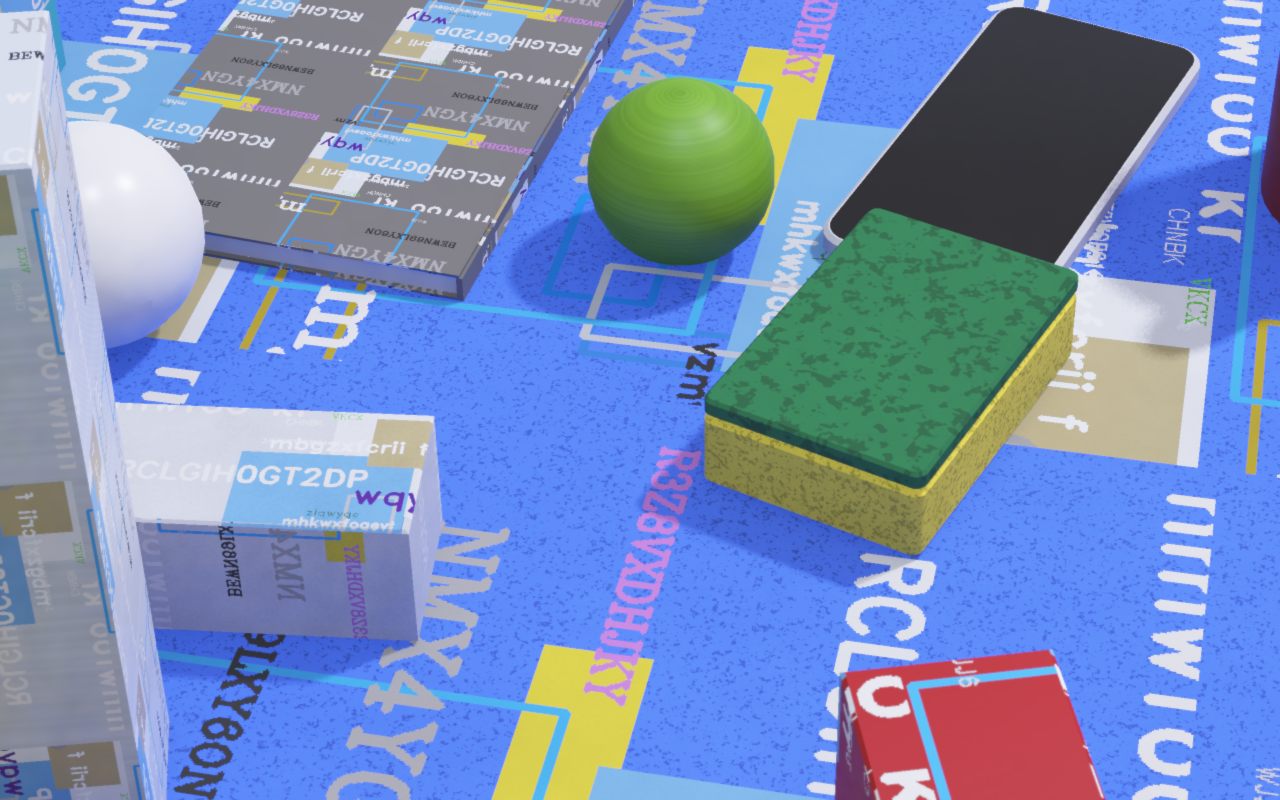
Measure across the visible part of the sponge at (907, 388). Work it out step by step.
Actual size ≈ 7.2 cm
Opposite edges: (790, 299), (995, 454)
Size in pixels = √((995 - 790)² + (454 - 299)²) = 257 px
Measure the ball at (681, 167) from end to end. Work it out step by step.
Actual size ≈ 5.6 cm
Opposite edges: (681, 77), (681, 265)
Size in pixels = 265 - 77 = 188 px
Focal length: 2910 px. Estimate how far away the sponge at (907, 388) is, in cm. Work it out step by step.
Depth = focal length × actual size / size in pixels = 2910 × 7.2 / 257 = 81.5 cm
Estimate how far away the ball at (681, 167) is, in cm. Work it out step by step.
Depth = focal length × actual size / size in pixels = 2910 × 5.6 / 188 = 86.7 cm
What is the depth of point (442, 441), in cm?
82.7
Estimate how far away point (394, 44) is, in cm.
97.0
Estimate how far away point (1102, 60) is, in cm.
95.8
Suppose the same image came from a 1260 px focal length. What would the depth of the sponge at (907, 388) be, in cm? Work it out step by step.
Depth = focal length × actual size / size in pixels = 1260 × 7.2 / 257 = 35.3 cm
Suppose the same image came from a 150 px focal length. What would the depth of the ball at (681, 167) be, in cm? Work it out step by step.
Depth = focal length × actual size / size in pixels = 150 × 5.6 / 188 = 4.5 cm
